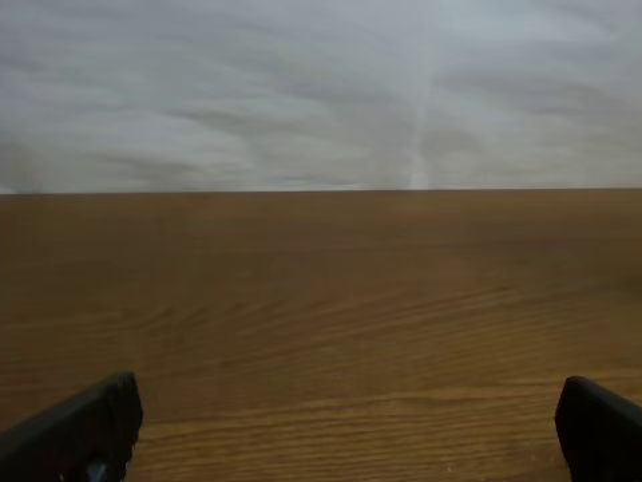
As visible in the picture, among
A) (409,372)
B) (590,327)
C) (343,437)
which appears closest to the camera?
(343,437)

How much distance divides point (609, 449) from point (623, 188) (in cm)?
83.8

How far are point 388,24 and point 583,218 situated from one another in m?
0.393

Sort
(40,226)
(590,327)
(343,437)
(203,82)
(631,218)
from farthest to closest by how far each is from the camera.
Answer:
1. (631,218)
2. (203,82)
3. (40,226)
4. (590,327)
5. (343,437)

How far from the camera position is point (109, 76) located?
1.778ft

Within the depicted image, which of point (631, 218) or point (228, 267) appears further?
point (631, 218)

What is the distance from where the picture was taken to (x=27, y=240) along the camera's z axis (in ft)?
1.619

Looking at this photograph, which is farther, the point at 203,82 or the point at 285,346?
the point at 203,82

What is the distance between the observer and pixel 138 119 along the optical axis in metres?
0.571

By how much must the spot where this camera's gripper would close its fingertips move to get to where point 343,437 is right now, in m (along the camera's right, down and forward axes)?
(0.010, 0.096, 0.193)

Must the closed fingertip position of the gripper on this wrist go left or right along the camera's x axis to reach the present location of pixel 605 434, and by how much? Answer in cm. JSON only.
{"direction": "right", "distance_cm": 4.5}

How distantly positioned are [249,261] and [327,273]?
8.6 centimetres

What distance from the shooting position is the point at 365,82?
58.8 cm

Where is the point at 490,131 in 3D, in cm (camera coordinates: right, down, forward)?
(25.9, -16.6, 64.8)

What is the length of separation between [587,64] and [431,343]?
0.520 m

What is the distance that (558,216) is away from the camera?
0.622 m

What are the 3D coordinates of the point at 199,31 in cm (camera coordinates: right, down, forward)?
(-14.6, -25.4, 53.2)

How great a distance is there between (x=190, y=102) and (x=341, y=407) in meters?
0.436

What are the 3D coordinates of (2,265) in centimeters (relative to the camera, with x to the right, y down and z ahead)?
(-31.8, 2.5, 44.7)

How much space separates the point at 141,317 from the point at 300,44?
382mm

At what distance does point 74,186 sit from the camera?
1.971 ft

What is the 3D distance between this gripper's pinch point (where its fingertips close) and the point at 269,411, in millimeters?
229

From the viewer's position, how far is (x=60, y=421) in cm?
7.6

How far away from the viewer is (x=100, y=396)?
8.6cm

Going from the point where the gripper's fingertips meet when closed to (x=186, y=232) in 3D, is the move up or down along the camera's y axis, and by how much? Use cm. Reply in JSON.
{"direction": "up", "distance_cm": 4.6}

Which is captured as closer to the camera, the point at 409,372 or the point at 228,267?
the point at 409,372

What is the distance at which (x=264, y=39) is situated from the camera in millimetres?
545
